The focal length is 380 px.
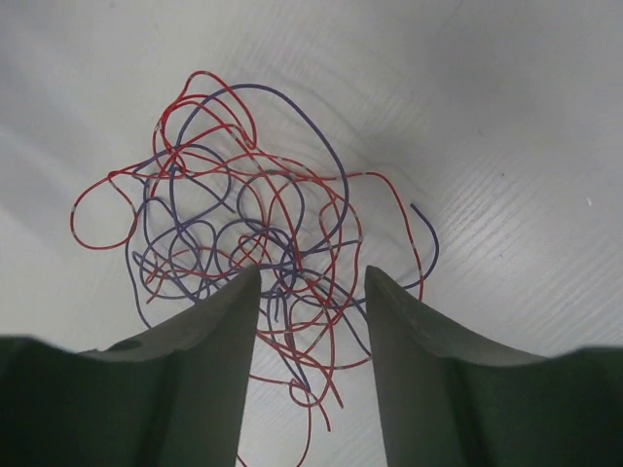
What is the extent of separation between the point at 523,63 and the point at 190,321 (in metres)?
0.182

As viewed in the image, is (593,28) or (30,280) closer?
(593,28)

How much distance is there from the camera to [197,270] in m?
0.254

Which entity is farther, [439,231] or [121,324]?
[121,324]

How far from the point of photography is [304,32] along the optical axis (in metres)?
0.194

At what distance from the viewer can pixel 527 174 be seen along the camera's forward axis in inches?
7.35

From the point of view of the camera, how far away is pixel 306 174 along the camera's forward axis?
0.216m

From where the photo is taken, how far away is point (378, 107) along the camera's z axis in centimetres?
19.6

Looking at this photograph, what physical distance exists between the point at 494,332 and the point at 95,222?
0.268 metres

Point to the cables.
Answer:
(253, 224)

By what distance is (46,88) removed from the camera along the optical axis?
0.797 feet

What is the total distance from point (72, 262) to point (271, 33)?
0.218m

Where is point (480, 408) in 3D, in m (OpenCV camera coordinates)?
(0.023, 0.023, 0.051)

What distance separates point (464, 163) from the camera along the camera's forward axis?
193 mm

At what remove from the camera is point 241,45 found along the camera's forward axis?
0.670 ft

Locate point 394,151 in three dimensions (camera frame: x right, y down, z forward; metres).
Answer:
(0.043, -0.046, 0.200)

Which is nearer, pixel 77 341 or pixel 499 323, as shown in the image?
pixel 499 323

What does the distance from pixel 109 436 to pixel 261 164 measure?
18.5cm
